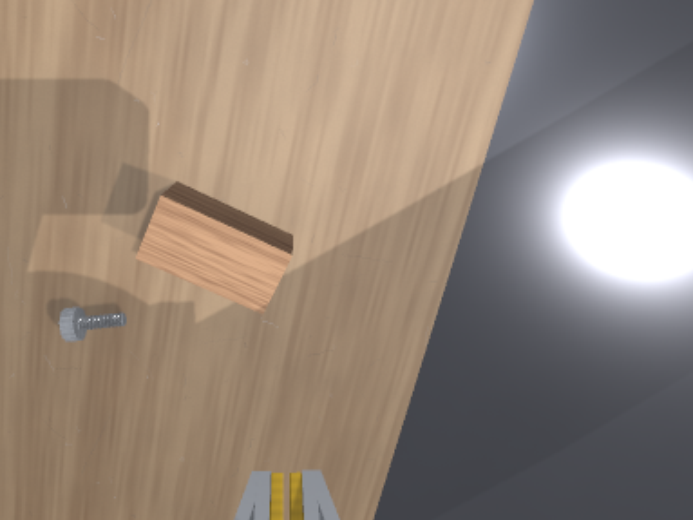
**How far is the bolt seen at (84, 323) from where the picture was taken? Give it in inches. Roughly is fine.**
9 in.

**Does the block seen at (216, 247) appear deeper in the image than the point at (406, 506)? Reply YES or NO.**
NO.

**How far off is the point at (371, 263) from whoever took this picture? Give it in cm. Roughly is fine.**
24 cm.

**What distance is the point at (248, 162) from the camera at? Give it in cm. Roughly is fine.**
22 cm.

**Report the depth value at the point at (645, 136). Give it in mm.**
233 mm.

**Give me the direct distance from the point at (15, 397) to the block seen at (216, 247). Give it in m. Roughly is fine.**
0.13 m.

